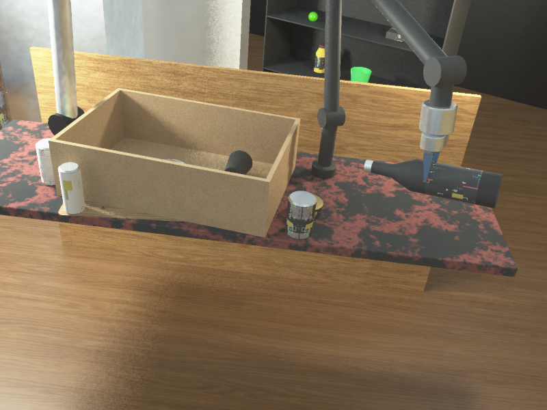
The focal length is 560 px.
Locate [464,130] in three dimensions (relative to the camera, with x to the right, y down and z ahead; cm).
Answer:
(68.9, -27.0, 201.1)

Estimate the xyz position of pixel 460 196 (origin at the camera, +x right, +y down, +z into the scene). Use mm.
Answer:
(408, -19, 1216)

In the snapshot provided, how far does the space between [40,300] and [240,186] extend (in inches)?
49.07

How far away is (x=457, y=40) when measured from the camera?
2.286m

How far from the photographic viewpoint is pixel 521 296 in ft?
8.067

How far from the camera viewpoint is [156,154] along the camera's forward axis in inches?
70.49

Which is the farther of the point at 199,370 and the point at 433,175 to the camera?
the point at 199,370

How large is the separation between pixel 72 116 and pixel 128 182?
38.5 centimetres

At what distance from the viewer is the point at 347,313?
2282mm

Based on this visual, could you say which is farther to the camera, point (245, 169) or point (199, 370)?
point (199, 370)

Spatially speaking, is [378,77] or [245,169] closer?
[245,169]

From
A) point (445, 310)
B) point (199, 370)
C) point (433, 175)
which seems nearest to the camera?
point (433, 175)

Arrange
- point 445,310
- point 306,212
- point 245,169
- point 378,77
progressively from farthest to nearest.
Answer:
point 378,77, point 445,310, point 245,169, point 306,212

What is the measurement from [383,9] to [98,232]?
163.3 centimetres

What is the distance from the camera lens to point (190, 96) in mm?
2043

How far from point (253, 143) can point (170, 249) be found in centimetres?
87.2

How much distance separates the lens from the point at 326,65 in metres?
1.604

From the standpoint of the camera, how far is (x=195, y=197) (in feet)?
4.756

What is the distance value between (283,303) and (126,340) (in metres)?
0.640

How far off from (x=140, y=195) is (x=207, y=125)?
394mm

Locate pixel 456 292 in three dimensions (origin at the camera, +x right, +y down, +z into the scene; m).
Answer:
(0.804, 0.383, 2.449)

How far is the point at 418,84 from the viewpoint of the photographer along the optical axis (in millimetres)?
2511

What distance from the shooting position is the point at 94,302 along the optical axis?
222.7cm
